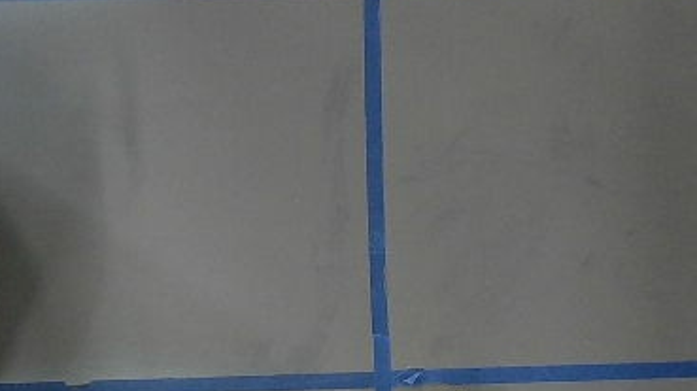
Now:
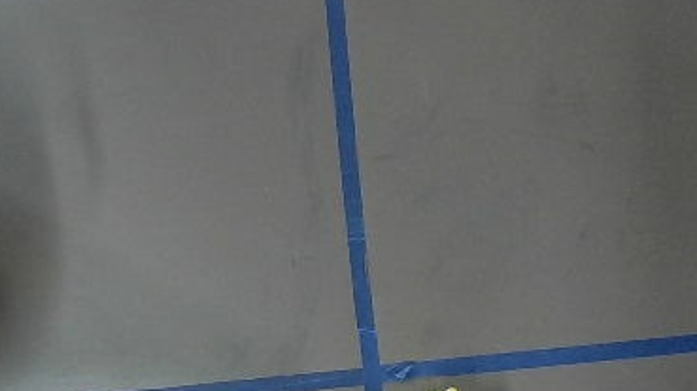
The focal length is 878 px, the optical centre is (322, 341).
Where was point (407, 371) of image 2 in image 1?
[415, 377]
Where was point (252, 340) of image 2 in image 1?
[273, 339]
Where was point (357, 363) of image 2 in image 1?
[370, 367]
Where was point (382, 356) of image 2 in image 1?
[393, 361]
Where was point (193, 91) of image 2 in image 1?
[236, 106]
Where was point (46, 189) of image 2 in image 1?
[92, 186]
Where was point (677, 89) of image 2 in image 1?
[677, 137]
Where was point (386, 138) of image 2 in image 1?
[410, 162]
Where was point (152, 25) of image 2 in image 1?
[202, 44]
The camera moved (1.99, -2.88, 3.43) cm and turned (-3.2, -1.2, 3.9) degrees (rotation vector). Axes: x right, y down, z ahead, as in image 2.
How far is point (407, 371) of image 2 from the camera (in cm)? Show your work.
Match in image 1: (415, 377)
Lens distortion: small
Without the rotation = (415, 377) rotated by (3.2, 1.2, -3.9) degrees = (434, 321)
Disparity in y = 321 - 371 = -50 px
Pixels from centre = 321 - 341 = -20 px
Depth = (focal length * move down - pixels from centre * move ahead) / disparity = (878 * (-2.88) - (-20) * 3.43) / (-50) = (-2528.64 - (-68.6)) / (-50) = -2460.04 / (-50) = 49.2 cm
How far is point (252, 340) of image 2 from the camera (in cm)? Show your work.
Match in image 1: (273, 339)
Lens distortion: small
Without the rotation = (273, 339) rotated by (3.2, 1.2, -3.9) degrees = (290, 293)
Disparity in y = 293 - 340 = -47 px
Pixels from centre = 293 - 341 = -48 px
Depth = (focal length * move down - pixels from centre * move ahead) / disparity = (878 * (-2.88) - (-48) * 3.43) / (-47) = (-2528.64 - (-164.64)) / (-47) = -2364 / (-47) = 50.3 cm
